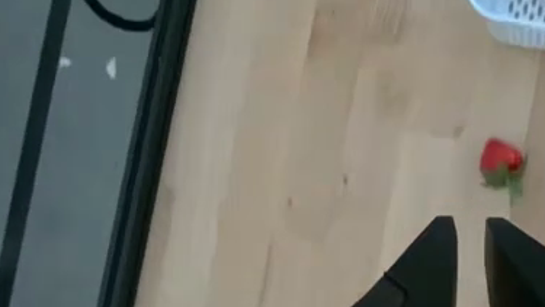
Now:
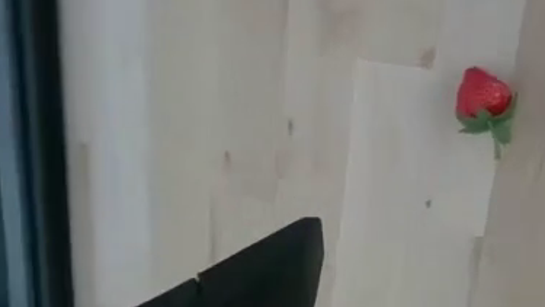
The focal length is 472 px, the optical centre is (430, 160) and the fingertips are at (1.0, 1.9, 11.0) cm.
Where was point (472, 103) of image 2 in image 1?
[491, 163]
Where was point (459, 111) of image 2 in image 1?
[482, 169]
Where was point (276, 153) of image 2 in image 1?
[331, 201]
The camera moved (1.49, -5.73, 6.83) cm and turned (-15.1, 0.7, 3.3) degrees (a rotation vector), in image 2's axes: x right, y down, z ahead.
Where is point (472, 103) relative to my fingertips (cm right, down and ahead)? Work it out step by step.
Same point in image 1: (491, 163)
Lens distortion: small
Without the rotation = (491, 163) rotated by (15.1, -0.7, -3.3) degrees = (484, 32)
Shift in y = 32 - 103 = -71 px
Pixels from centre = 32 - 160 = -128 px
Depth = (focal length * move down - pixels from centre * move ahead) / shift = (472 * (-5.73) - (-128) * 6.83) / (-71) = (-2704.56 - (-874.24)) / (-71) = -1830.32 / (-71) = 25.8 cm
Right of the camera = (x - centre x) * depth / focal length = (472 - 430) * 25.8 / 472 = 2.3 cm
Down from the camera = (y - centre y) * depth / focal length = (103 - 160) * 25.8 / 472 = -3.1 cm
Offset = (right, down, depth) - fingertips = (2.3, -3.1, 25.8) - (1.0, 1.9, 11.0) = (1.3, -5.0, 14.8) cm
Between the fingers? no
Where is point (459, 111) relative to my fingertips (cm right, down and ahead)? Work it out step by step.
Same point in image 1: (482, 169)
Lens distortion: small
Without the rotation = (482, 169) rotated by (15.1, -0.7, -3.3) degrees = (474, 39)
Shift in y = 39 - 111 = -72 px
Pixels from centre = 39 - 160 = -121 px
Depth = (focal length * move down - pixels from centre * move ahead) / shift = (472 * (-5.73) - (-121) * 6.83) / (-72) = (-2704.56 - (-826.43)) / (-72) = -1878.13 / (-72) = 26.1 cm
Right of the camera = (x - centre x) * depth / focal length = (459 - 430) * 26.1 / 472 = 1.6 cm
Down from the camera = (y - centre y) * depth / focal length = (111 - 160) * 26.1 / 472 = -2.7 cm
Offset = (right, down, depth) - fingertips = (1.6, -2.7, 26.1) - (1.0, 1.9, 11.0) = (0.6, -4.6, 15.1) cm
Between the fingers? no
